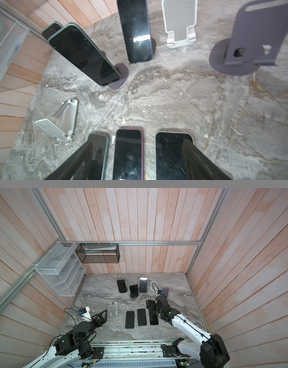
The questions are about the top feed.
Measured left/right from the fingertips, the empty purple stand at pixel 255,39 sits 17.3 cm right.
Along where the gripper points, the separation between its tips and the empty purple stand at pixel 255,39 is 9.6 cm.
